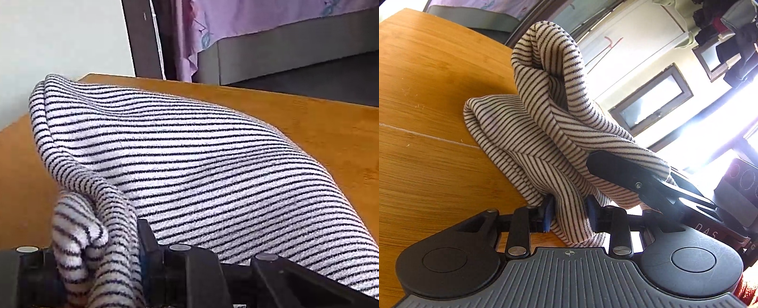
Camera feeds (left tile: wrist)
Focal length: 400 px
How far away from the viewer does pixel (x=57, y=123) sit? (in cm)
16.4 cm or so.

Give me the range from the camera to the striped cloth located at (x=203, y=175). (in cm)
16.4 cm from the camera.

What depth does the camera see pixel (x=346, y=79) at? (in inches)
Estimated at 59.0 in.

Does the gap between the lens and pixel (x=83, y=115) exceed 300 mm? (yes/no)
no

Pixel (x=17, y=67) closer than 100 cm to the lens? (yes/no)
yes

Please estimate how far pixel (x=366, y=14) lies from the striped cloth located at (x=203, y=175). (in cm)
I'd say 168.0 cm.

